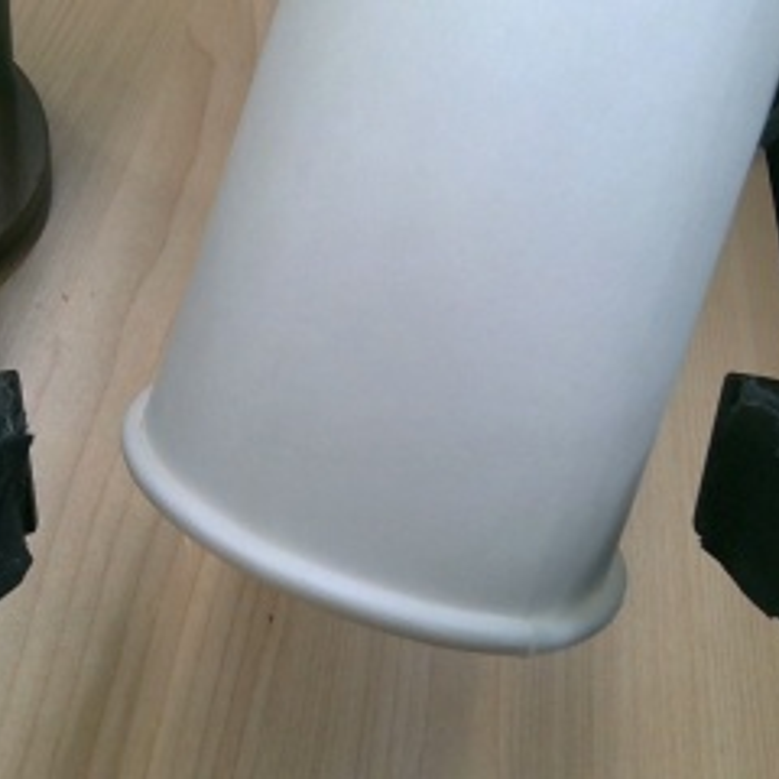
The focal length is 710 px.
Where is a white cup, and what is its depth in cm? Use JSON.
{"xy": [394, 420], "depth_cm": 5.9}
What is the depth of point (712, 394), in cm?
24.8
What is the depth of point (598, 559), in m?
0.067
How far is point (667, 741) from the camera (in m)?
0.190
